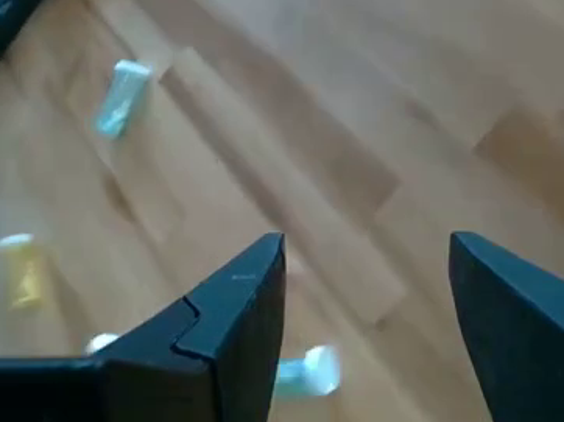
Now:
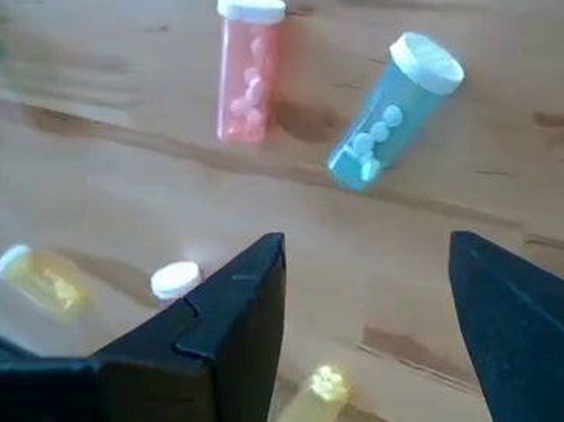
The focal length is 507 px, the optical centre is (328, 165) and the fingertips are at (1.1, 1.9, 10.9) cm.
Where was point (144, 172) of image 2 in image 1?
[141, 271]
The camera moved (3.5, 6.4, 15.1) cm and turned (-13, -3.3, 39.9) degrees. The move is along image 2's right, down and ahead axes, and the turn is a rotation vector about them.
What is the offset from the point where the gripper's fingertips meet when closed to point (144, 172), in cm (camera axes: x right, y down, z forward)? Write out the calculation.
Same point in image 1: (141, 271)
Lens distortion: small
With the camera's turn undone = (141, 271) rotated by (13, 3.3, -39.9) degrees = (246, 242)
Disparity in x = 246 − 144 = 102 px
Pixels from centre = 246 − 328 = -82 px
Depth = (focal length × move right − pixels from centre × move ahead) ÷ disparity = (507 × 3.5 − (-82) × 15.1) ÷ 102 = (1774.5 − (-1238.2)) ÷ 102 = 3012.7 ÷ 102 = 29.5 cm
Right of the camera = (x − centre x) × depth ÷ focal length = (144 − 328) × 29.5 ÷ 507 = -10.7 cm
Down from the camera = (y − centre y) × depth ÷ focal length = (172 − 165) × 29.5 ÷ 507 = 0.4 cm
Offset = (right, down, depth) − fingertips = (-10.7, 0.4, 29.5) − (1.1, 1.9, 10.9) = (-11.8, -1.5, 18.6) cm
Between the fingers? no
